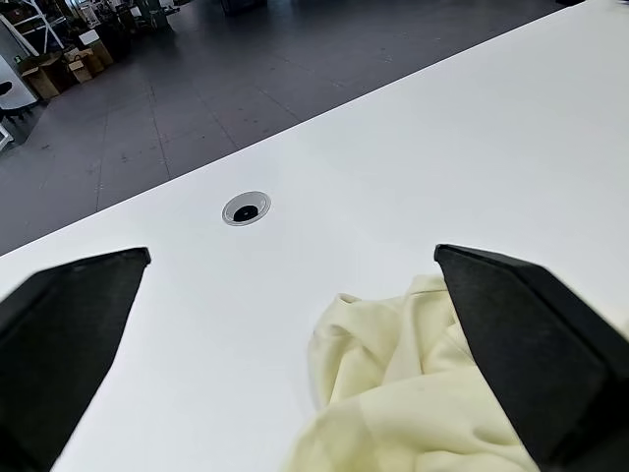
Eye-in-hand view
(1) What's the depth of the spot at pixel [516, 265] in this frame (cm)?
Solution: 6.6
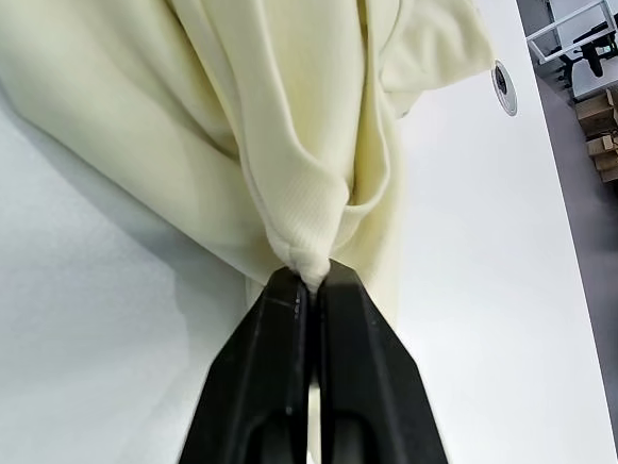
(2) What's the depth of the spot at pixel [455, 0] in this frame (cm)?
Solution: 14.6
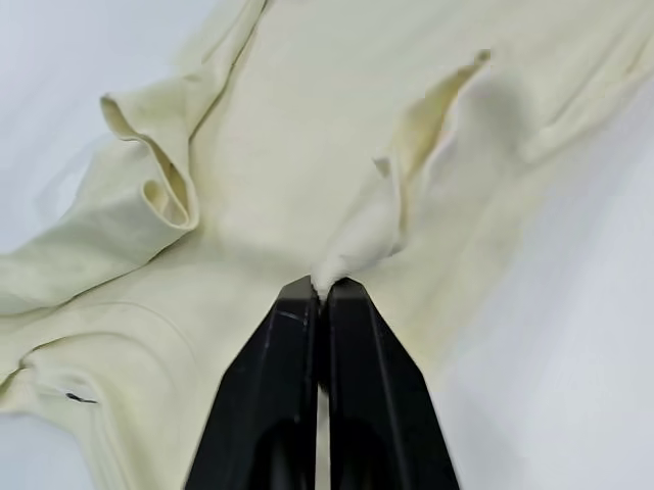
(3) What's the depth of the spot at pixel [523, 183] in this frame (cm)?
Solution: 14.2
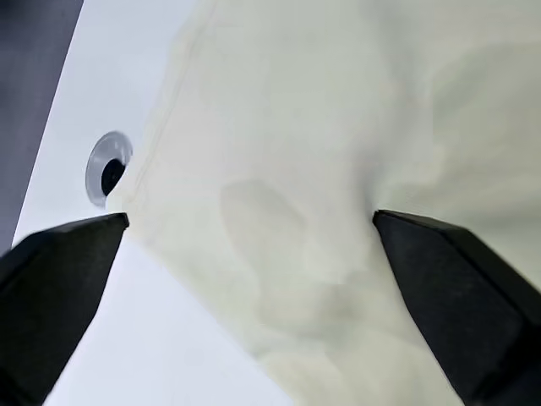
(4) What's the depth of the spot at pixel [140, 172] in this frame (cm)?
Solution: 19.6
